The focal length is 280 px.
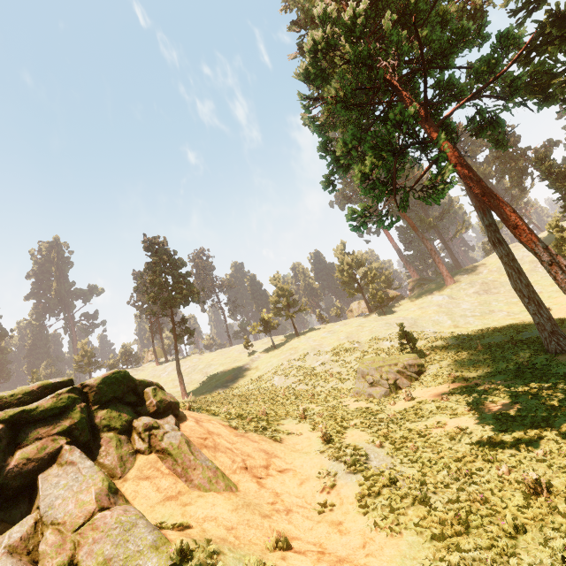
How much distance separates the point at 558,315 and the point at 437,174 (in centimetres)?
2974

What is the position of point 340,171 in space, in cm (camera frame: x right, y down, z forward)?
(386, -745, 1884)

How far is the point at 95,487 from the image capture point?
7996mm

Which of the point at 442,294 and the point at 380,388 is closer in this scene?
the point at 380,388

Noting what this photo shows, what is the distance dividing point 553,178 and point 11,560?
52.2 m

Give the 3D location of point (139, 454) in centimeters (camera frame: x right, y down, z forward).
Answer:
(-525, 625, 1034)

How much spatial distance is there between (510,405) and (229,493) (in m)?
13.6

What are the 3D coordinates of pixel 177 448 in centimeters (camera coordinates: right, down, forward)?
(-390, 612, 1045)

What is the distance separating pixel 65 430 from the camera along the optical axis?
9539 millimetres

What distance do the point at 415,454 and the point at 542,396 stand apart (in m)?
7.21

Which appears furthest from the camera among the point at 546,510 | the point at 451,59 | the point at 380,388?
the point at 380,388

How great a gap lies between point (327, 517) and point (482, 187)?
13627mm

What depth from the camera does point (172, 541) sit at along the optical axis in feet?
21.9

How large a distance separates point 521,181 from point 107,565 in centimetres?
7036

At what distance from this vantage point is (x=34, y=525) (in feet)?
24.5

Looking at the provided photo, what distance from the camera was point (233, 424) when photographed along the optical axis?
14.3m

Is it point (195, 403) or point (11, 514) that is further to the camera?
point (195, 403)

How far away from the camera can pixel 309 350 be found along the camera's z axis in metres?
38.9

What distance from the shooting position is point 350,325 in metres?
46.2

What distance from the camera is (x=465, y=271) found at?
5841 centimetres

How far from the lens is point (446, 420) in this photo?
14188 millimetres

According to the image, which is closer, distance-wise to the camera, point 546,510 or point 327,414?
point 546,510

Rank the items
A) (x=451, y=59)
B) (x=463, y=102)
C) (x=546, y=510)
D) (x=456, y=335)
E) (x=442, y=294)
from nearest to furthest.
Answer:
1. (x=546, y=510)
2. (x=463, y=102)
3. (x=451, y=59)
4. (x=456, y=335)
5. (x=442, y=294)
